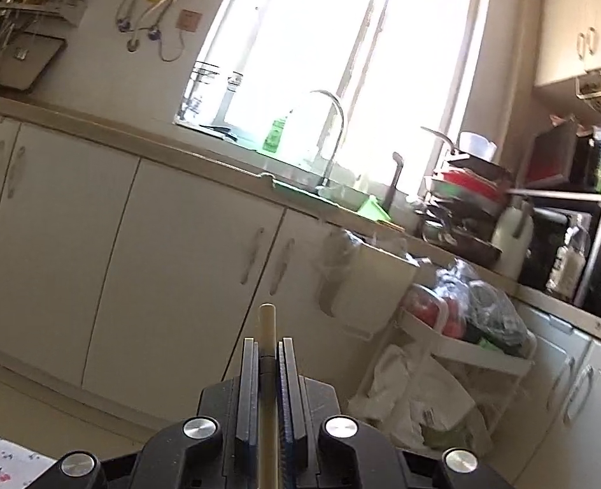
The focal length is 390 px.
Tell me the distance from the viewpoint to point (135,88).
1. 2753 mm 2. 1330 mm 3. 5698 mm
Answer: 2.
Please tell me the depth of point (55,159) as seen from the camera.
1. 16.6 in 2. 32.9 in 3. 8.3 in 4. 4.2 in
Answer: 2.
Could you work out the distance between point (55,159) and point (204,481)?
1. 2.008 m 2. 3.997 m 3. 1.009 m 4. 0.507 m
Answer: 3.
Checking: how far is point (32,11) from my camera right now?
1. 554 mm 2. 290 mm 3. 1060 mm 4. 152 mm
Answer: 3.
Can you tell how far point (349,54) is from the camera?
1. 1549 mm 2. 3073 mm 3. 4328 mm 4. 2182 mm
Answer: 1.
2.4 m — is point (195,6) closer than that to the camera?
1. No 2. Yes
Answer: 2.
